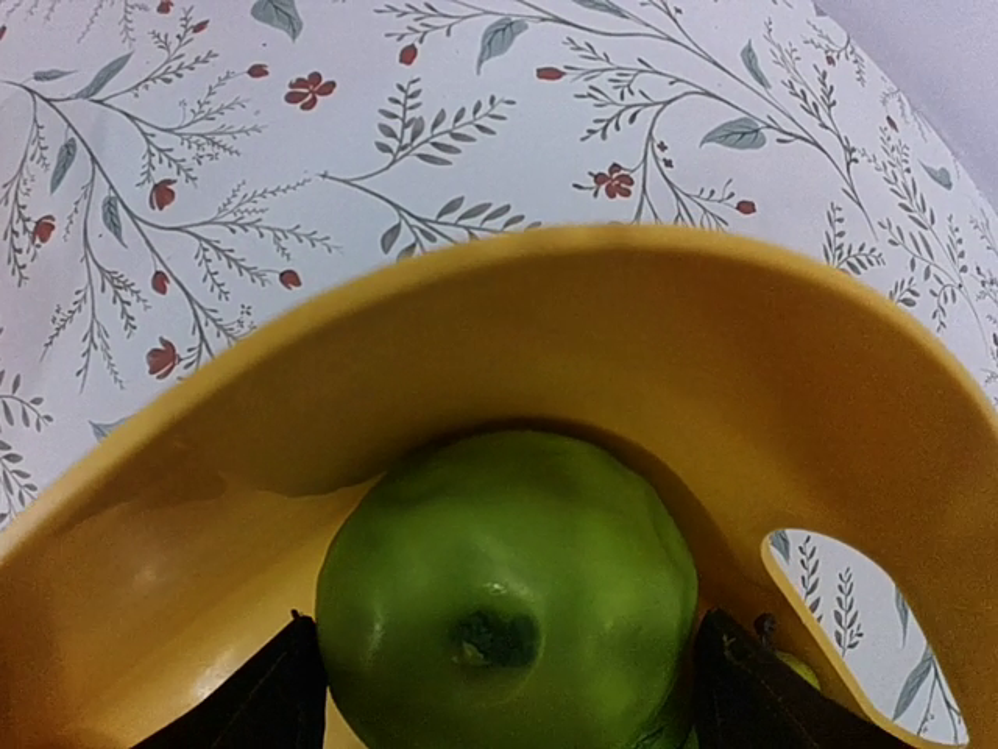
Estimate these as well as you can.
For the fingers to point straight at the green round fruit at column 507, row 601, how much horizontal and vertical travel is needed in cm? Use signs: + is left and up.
(+0.0, +2.4)
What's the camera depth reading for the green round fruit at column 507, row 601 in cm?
7.5
